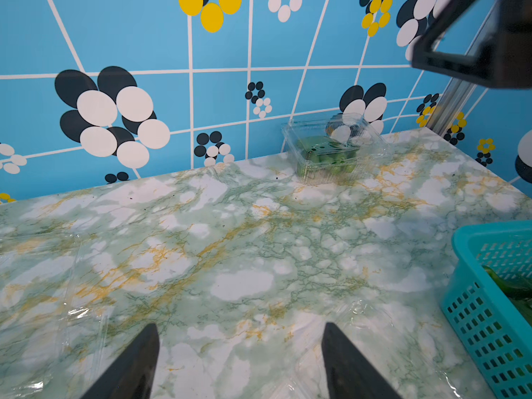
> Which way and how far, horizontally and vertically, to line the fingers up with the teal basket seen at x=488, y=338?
Right 25.1 centimeters / down 13.5 centimeters.
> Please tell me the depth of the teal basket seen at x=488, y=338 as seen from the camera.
About 23.7 centimeters.
